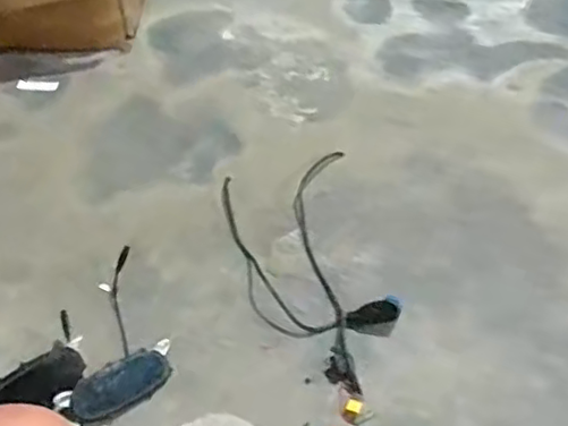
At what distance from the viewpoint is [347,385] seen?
86.8 cm

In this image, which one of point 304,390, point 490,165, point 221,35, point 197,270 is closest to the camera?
point 304,390

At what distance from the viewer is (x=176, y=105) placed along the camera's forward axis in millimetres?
1141

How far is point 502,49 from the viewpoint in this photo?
1.256 m

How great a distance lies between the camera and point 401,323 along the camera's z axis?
94.4 cm

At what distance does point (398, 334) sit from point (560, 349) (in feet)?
0.752

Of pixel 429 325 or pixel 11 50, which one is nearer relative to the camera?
pixel 429 325

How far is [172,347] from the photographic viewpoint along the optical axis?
886mm

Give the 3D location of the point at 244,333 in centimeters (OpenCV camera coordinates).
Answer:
(-5.2, 15.7, 89.7)

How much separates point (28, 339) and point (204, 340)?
247 mm

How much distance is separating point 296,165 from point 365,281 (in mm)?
212

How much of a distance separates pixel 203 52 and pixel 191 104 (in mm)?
123

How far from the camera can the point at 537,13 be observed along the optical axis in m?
1.301

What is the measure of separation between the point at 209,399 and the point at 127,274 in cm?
20.9

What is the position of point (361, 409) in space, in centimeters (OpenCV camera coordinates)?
(9.2, 23.9, 85.1)

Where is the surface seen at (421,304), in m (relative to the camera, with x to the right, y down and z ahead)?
(0.184, 0.124, 0.963)

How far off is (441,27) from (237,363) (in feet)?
2.443

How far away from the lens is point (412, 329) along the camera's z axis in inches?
36.88

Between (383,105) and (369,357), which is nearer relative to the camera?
(369,357)

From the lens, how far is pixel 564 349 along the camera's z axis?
978 mm

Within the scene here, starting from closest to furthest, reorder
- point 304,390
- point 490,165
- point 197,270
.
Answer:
point 304,390 → point 197,270 → point 490,165

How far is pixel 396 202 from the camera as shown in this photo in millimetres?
1067

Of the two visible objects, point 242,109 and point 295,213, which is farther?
point 242,109
